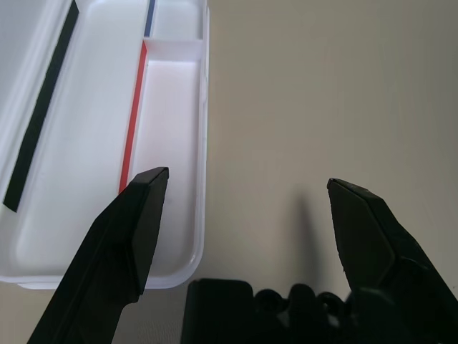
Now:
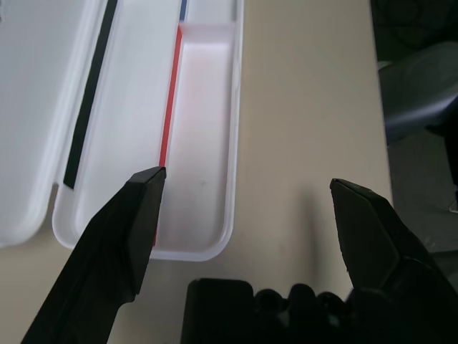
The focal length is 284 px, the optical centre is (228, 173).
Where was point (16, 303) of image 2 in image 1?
[10, 332]
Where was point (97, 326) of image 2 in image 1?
on the gripper
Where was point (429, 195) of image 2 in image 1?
hidden
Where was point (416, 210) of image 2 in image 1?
hidden
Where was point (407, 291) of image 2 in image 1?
on the gripper
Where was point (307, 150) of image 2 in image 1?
hidden
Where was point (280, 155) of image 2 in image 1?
hidden
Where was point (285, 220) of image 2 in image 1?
hidden
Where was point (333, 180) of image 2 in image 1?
on the gripper
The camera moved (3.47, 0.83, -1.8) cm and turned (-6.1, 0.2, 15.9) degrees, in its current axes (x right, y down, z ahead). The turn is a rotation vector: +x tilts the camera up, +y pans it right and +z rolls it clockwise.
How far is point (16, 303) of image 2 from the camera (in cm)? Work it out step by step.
Same point in image 1: (10, 332)
Lens distortion: small
Without the rotation = (10, 332) rotated by (6.1, -0.2, -15.9) degrees = (67, 344)
Disparity in x = 67 − 16 = 51 px
Pixels from centre = 67 − 228 = -161 px
Depth = (focal length × move right − pixels from centre × move ahead) / disparity = (284 × 3.47 − (-161) × (-1.8)) / 51 = (985.48 − 289.8) / 51 = 695.68 / 51 = 13.6 cm
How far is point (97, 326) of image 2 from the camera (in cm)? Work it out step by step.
Same point in image 1: it moves with the camera, so can't triangulate
Depth by eye ≈ 7.1 cm
